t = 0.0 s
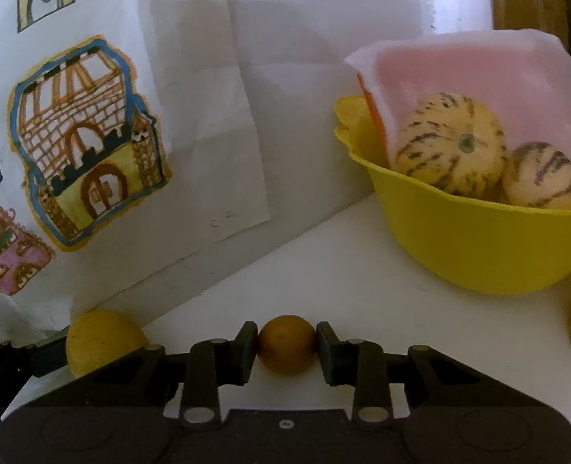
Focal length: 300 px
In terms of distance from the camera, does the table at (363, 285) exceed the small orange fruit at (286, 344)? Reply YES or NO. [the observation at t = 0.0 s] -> YES
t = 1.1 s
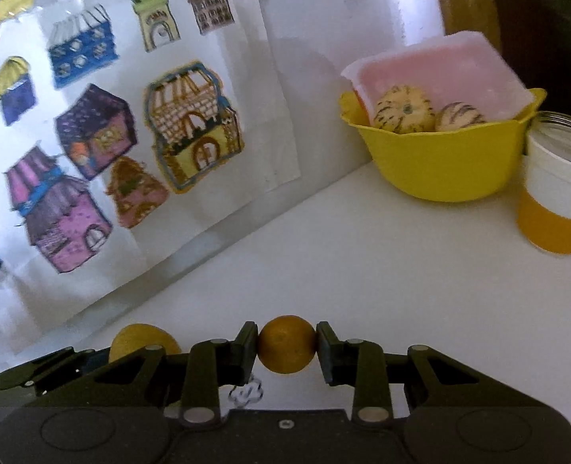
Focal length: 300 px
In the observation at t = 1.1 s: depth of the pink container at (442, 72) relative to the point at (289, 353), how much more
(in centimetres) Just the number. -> 10.0
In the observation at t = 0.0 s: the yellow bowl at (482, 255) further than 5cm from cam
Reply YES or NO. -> YES
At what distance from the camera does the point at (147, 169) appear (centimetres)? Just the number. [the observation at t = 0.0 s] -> 14.7
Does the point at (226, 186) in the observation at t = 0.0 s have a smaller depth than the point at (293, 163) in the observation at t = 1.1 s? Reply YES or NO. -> YES
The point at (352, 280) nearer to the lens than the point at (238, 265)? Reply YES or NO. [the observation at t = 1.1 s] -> YES
